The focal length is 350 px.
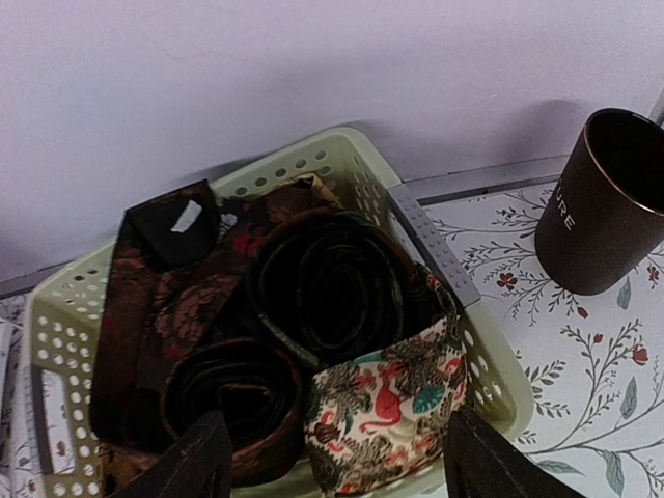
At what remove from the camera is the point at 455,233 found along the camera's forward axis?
0.263m

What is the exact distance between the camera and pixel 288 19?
17.4cm

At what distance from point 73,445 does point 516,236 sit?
372 mm

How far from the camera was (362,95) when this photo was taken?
22.8cm

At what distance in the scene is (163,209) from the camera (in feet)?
0.676

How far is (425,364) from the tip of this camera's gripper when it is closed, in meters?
0.055

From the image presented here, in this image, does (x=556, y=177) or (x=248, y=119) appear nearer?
(x=248, y=119)

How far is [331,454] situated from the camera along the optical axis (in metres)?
0.143

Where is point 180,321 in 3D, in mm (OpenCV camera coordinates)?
(-95, 46, 203)

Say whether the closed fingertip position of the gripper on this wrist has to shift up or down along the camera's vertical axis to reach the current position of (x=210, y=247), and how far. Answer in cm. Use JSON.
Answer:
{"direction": "up", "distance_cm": 5.2}

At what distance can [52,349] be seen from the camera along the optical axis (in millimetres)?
206

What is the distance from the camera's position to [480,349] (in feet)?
0.492

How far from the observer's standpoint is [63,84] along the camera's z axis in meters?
0.171

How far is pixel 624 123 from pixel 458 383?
190 millimetres

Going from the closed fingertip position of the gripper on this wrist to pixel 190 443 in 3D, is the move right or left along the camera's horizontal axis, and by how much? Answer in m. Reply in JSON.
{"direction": "left", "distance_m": 0.036}

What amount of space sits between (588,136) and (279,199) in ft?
0.626

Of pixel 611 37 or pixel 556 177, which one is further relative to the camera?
pixel 556 177

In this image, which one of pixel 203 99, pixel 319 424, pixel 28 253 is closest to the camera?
pixel 319 424

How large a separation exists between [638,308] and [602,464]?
122 millimetres

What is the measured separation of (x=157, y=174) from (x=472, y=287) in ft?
0.808

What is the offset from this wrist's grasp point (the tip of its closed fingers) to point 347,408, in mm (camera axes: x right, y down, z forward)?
(4, 18, 50)

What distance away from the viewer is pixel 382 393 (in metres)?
0.138

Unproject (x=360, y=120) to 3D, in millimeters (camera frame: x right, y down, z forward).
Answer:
(20, -92, 247)

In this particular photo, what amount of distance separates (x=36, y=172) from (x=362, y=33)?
0.929 ft

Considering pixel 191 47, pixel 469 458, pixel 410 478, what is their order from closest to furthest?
pixel 469 458, pixel 410 478, pixel 191 47

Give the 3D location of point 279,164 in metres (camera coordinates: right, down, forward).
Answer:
(-0.036, -0.054, 0.228)

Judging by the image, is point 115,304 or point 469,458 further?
point 115,304
